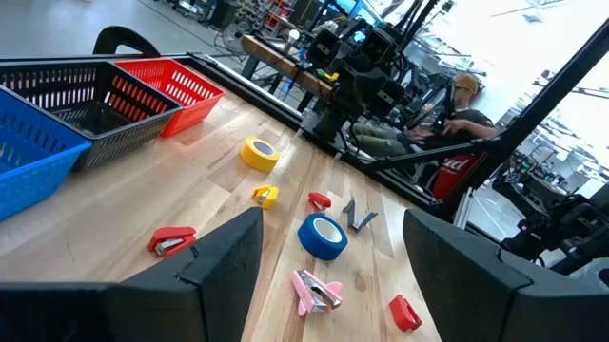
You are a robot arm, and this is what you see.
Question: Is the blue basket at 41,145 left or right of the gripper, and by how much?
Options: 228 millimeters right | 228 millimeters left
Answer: 228 millimeters left

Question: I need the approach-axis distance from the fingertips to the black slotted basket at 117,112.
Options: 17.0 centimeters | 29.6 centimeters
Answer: 29.6 centimeters

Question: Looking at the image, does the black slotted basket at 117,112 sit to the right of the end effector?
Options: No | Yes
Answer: No

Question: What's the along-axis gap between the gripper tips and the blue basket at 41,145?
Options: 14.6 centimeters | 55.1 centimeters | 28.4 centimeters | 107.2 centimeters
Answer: 14.6 centimeters

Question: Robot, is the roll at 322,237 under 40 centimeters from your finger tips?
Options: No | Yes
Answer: Yes

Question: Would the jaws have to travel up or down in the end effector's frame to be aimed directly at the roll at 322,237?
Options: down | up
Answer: down

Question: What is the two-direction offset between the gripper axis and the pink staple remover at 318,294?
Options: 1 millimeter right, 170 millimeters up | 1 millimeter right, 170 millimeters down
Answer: 1 millimeter right, 170 millimeters down

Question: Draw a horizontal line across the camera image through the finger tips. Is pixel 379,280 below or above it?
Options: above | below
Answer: below

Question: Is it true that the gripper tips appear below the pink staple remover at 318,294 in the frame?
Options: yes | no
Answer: no

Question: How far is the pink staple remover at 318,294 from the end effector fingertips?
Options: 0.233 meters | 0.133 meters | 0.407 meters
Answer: 0.233 meters

